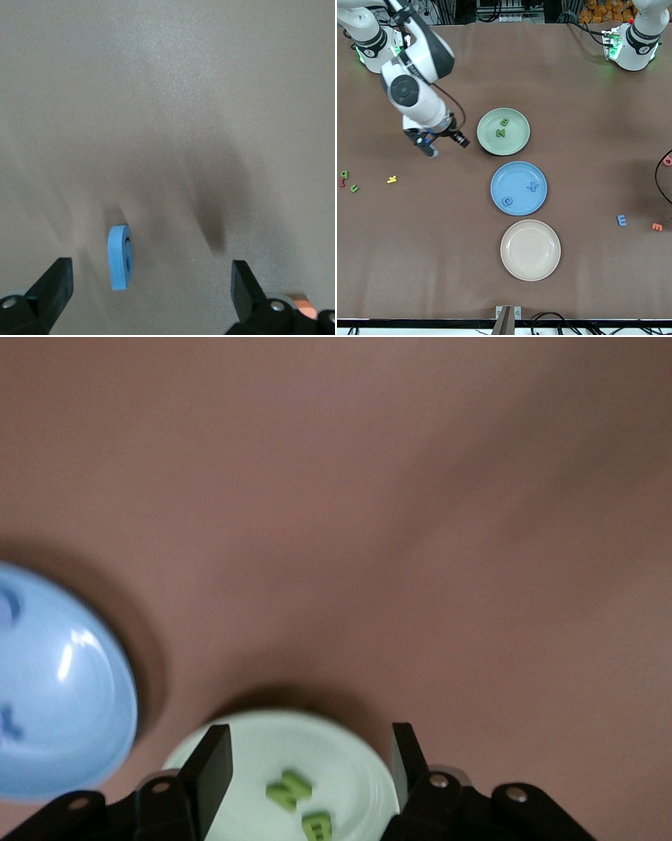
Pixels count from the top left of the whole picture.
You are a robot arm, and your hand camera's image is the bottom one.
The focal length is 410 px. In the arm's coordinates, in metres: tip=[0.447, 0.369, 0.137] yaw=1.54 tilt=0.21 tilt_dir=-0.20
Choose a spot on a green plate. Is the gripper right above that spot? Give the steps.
Green plate: pixel (346, 748)
Spot straight below the gripper: (328, 609)
Error right in the picture ≈ 0.013 m
Error up in the picture ≈ -0.117 m
Picture right, in the arm's axes = (cos(yaw), sin(yaw)) = (cos(1.54), sin(1.54)) = (0.031, 1.000)
Picture up, in the arm's axes = (-sin(yaw), cos(yaw)) = (-1.000, 0.031)
Move = error right × picture right + error up × picture up = 0.013 × (0.031, 1.000) + (-0.117) × (-1.000, 0.031) = (0.117, 0.009) m
New position = tip + move = (0.447, 0.369) + (0.117, 0.009) = (0.564, 0.378) m
Distance to move = √(0.117² + 0.009²) = 0.117 m
Lined up (within 0.02 m)? 0.117 ≥ 0.02, so no
